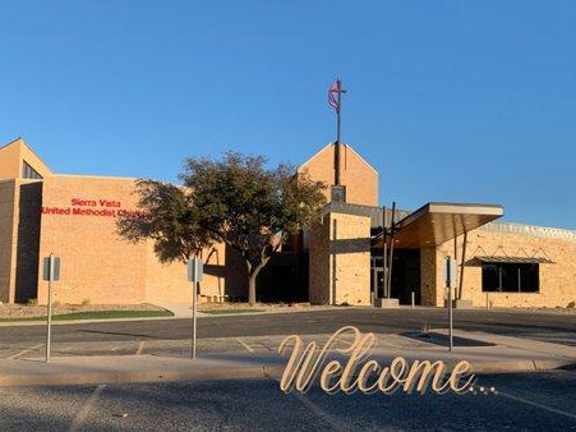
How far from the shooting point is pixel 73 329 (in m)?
23.8

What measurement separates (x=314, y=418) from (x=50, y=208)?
33404 millimetres

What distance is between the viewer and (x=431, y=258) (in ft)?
144

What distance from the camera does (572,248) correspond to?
45.0 meters

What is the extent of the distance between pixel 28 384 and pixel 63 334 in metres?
10.7

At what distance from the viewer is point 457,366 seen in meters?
12.6

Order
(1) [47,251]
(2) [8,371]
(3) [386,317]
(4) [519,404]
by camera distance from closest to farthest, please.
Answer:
(4) [519,404], (2) [8,371], (3) [386,317], (1) [47,251]

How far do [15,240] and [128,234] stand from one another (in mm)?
6581

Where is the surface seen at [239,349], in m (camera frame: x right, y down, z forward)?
(-1.17, 3.22, 16.48)

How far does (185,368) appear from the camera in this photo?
1228cm

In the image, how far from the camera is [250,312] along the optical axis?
108 feet

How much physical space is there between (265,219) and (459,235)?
11.6 metres

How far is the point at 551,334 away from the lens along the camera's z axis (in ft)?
70.1

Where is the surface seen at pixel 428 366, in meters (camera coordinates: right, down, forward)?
(2.59, 2.77, 12.61)

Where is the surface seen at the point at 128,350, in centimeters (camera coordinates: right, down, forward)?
(-387, 327, 1655)

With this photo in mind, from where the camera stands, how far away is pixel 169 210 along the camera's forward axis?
4004cm

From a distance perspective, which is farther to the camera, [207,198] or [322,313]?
[207,198]

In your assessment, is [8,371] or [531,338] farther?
[531,338]

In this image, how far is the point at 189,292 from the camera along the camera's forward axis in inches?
1682

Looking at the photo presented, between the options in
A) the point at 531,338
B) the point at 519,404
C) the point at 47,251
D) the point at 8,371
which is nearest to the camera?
the point at 519,404

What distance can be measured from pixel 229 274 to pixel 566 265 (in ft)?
73.0

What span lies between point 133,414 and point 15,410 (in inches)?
64.3

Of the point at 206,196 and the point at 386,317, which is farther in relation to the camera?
the point at 206,196
